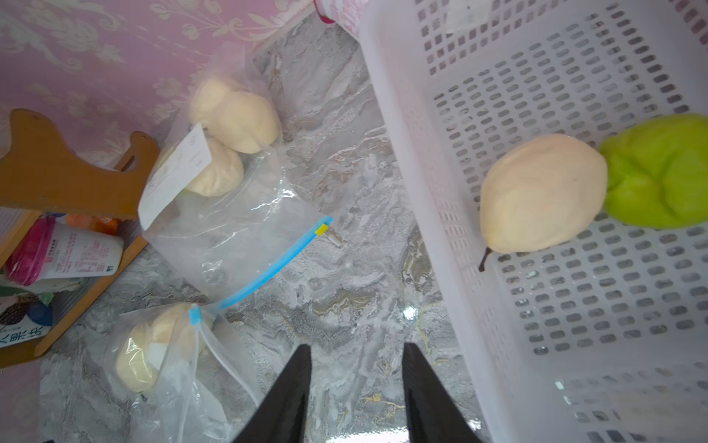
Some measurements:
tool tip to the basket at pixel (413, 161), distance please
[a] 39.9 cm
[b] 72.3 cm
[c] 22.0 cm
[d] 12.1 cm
d
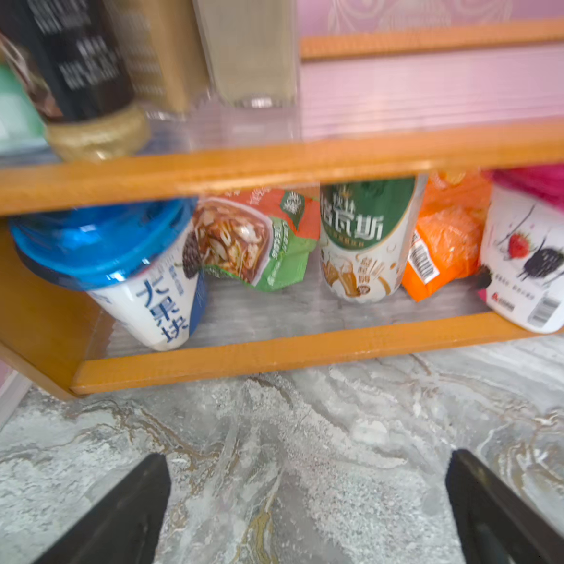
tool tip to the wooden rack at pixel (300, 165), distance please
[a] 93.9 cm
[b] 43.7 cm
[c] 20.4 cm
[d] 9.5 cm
d
